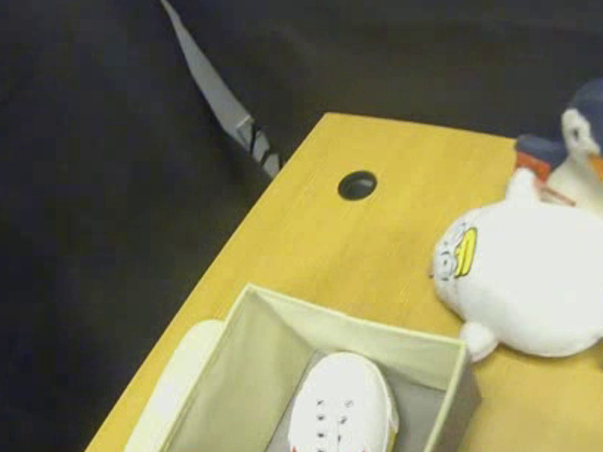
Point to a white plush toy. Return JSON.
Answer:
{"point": [529, 275]}
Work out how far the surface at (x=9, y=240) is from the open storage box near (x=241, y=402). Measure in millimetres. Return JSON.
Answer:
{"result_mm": 697}
